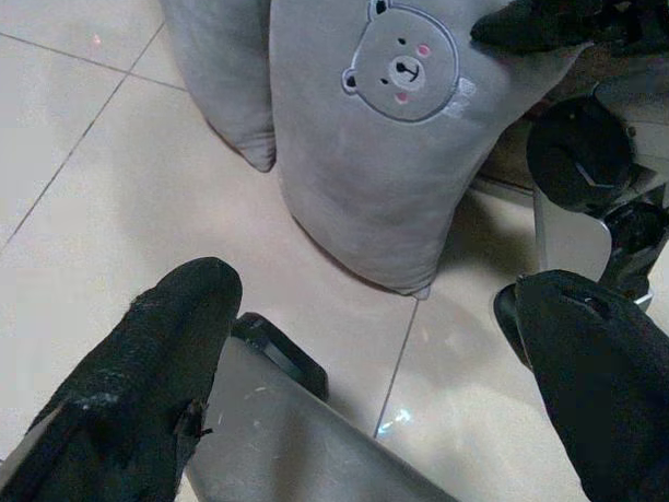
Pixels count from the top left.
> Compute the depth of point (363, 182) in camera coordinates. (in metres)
It's roughly 0.395 m from the lens.
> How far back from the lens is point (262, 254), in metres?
It's 0.611 m away.
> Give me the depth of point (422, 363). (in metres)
About 0.585 m.
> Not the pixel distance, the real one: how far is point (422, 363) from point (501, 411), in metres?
Straight line: 0.115 m.
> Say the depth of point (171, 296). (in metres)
Around 0.075 m.
